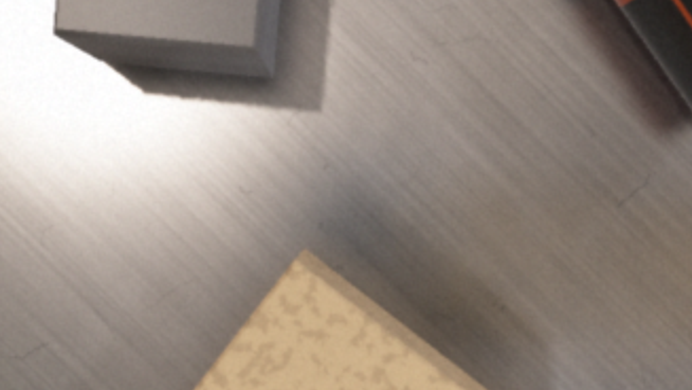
Estimate the true distance between pixel (x=121, y=312) and pixel (x=96, y=374).
approx. 1.7 centimetres
Check whether the distance from the camera to pixel (x=121, y=312) exceeds 18 centimetres. Write 1 for yes and 0 for no.
1
what depth is pixel (x=682, y=321) at
approx. 23.5 centimetres
what is distance of pixel (x=557, y=5) to the camera
approx. 23.6 centimetres
If I'm looking through this camera, how far away is pixel (x=559, y=51)?
approx. 23.6 centimetres
